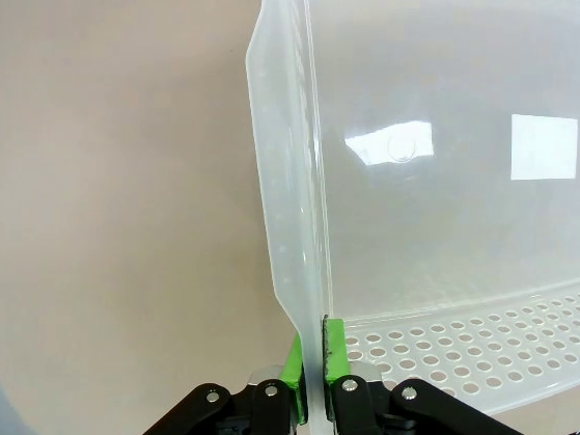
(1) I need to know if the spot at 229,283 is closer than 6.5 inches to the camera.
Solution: No.
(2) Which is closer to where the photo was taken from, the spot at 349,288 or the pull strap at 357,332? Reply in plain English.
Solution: I don't see the pull strap anywhere in the frame.
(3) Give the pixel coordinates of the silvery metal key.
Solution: I can't spot any silvery metal key.
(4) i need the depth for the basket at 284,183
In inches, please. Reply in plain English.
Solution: The depth is 4.2 inches.
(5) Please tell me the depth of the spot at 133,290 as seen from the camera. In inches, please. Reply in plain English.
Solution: About 9.9 inches from the camera.
